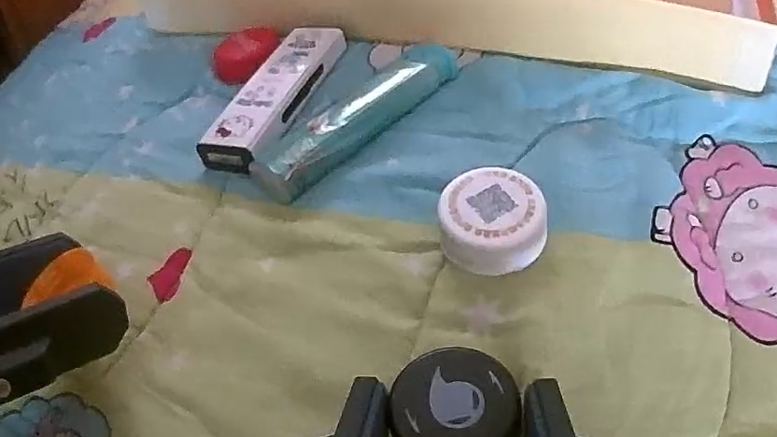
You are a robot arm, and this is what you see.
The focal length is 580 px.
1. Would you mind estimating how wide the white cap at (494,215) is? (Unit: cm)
Just about 2.8 cm.
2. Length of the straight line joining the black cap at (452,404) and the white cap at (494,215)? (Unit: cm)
It's about 5.4 cm.
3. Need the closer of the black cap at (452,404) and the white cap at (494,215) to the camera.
Going with the black cap.
